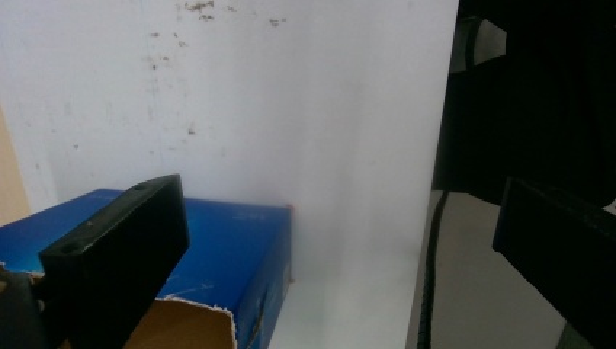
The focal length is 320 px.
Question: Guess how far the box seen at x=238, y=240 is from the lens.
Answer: About 0.287 m.

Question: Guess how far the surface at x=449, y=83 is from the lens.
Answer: About 0.448 m.

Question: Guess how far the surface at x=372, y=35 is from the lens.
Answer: About 0.288 m.

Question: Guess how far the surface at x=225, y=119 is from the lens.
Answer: About 0.335 m.

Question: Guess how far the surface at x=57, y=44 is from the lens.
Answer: About 0.341 m.

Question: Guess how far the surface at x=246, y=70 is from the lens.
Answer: About 0.316 m.

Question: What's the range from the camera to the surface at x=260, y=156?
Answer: About 0.341 m.

